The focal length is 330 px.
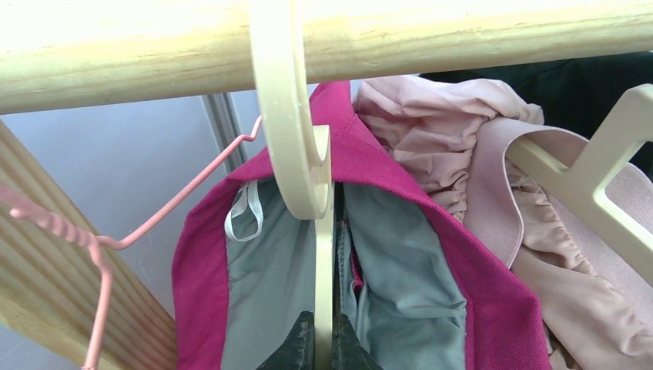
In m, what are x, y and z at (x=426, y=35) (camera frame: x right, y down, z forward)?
(0.025, -0.038, 0.082)

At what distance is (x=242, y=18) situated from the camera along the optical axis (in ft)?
0.25

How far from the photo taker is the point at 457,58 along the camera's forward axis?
87 mm

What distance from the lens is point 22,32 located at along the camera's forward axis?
7.8cm

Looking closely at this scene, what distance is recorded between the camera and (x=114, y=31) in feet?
0.26

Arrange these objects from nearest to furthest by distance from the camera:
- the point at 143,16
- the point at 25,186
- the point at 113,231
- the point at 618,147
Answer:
the point at 143,16 → the point at 25,186 → the point at 618,147 → the point at 113,231

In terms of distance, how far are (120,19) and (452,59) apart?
0.08 metres

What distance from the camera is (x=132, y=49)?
0.262ft

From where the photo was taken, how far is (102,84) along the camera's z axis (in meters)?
0.09

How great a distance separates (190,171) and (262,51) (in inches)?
18.02

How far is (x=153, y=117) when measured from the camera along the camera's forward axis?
390mm

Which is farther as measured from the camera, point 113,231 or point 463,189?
point 113,231

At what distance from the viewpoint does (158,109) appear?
1.300 feet

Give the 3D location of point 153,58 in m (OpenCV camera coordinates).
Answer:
(-0.042, -0.032, 0.081)

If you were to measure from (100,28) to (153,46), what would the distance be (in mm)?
13

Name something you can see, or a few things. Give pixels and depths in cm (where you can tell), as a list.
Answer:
- skirt hanger (597, 180)
- rod (462, 35): 8.3 cm
- jacket hanger (289, 116)
- magenta jacket (384, 166)
- pink wire hanger (105, 284)

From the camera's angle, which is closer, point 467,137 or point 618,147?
point 618,147

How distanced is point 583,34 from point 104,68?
4.77 inches
